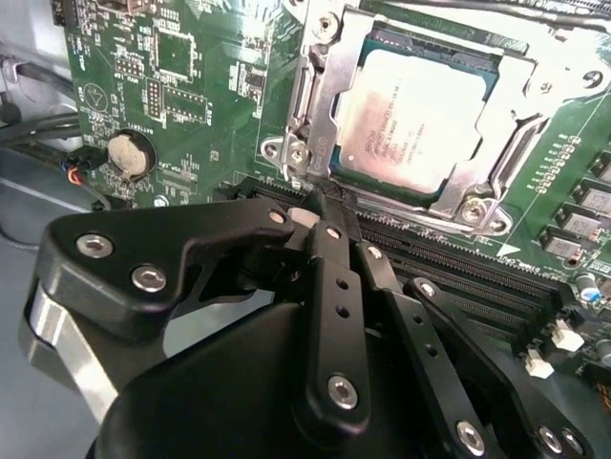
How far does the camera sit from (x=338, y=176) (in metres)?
0.147

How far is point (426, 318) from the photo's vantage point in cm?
9.6

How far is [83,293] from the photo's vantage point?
6.5 cm

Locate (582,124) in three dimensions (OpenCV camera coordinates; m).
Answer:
(0.089, -0.033, 0.119)

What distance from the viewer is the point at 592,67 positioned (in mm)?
110

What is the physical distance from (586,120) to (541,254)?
0.053 meters

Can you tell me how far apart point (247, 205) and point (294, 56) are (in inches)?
2.38

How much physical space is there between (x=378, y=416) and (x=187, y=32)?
140 mm

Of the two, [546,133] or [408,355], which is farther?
[546,133]

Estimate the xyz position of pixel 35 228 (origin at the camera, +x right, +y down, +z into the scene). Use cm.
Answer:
(-13.2, 0.0, 18.5)

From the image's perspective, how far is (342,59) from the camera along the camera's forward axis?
0.403ft

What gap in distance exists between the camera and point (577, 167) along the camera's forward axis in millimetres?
126

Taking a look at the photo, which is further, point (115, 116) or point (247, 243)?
point (115, 116)

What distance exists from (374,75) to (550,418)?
0.105 meters

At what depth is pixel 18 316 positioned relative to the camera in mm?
149

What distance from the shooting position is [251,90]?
0.474 feet

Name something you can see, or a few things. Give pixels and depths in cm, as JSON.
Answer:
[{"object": "cpu cover", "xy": [460, 197], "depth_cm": 13.7}, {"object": "coin battery", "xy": [130, 153], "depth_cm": 17.1}]

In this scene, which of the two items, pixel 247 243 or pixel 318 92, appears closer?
pixel 247 243
